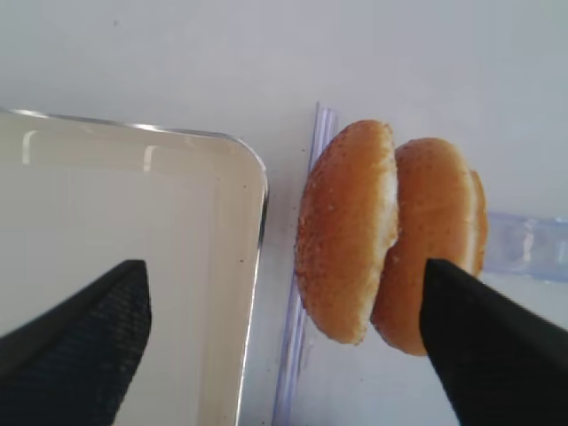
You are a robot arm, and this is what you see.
[request] Is the bun at x=348, y=221 within 1 cm of the gripper's line of approach?
[reply] No
[request] How far should the end effector advance along its axis to be level with the bun at x=348, y=221?
[reply] Approx. 3.1 cm
